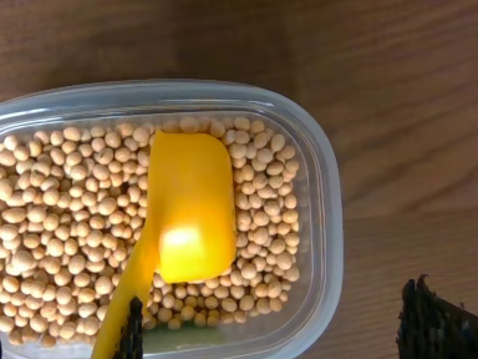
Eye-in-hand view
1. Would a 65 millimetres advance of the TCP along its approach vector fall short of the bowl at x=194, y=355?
No
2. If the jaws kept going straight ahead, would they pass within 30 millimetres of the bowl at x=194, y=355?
No
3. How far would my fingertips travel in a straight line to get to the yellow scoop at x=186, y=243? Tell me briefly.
About 58 millimetres.
